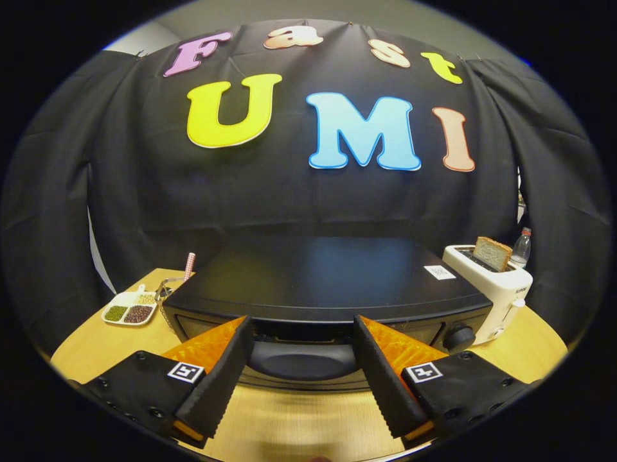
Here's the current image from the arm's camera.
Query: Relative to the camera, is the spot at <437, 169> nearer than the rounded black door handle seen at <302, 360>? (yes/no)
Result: No
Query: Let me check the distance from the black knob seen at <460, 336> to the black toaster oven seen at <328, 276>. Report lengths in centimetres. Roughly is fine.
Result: That's roughly 16 centimetres.
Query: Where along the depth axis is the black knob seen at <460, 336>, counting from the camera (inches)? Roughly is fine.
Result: It's about 6 inches away.
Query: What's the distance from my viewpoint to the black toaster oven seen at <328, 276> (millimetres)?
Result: Roughly 219 millimetres.
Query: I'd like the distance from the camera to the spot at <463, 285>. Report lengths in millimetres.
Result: 179 millimetres.
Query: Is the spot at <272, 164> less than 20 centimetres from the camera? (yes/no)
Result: No
